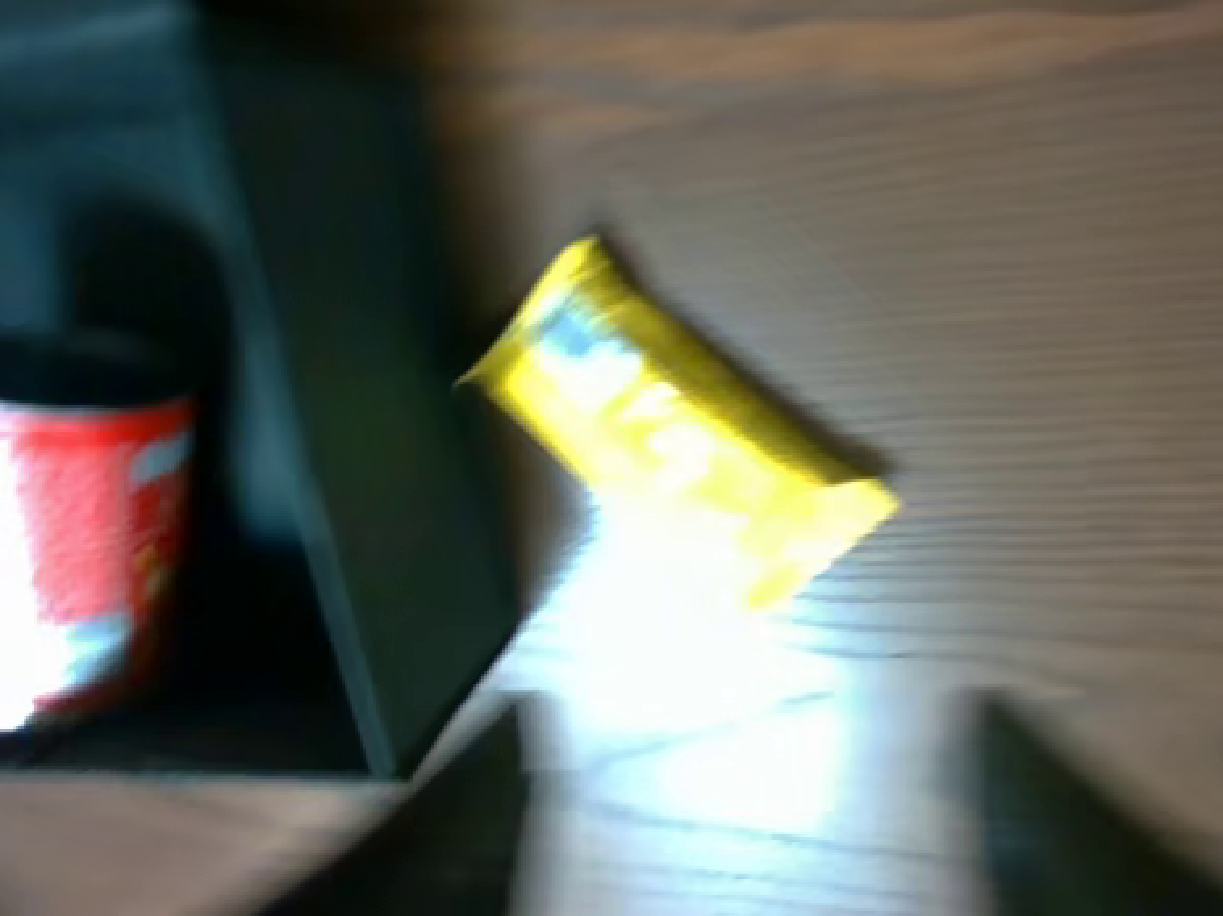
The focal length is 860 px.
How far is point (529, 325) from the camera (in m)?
0.244
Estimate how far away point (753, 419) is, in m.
0.248
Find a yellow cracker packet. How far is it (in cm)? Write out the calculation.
Position in the image: (606, 377)
Edge pixels: (524, 304), (828, 564)
Size in the image = sqrt((828 - 524)^2 + (564 - 304)^2) = 400 px
True size ≈ 11.6 cm
Distance = focal length * true size / size in the image = 860 * 11.6 / 400 = 24.9 cm
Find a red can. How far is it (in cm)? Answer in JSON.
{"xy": [46, 417], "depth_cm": 22.3}
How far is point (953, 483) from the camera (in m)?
0.251
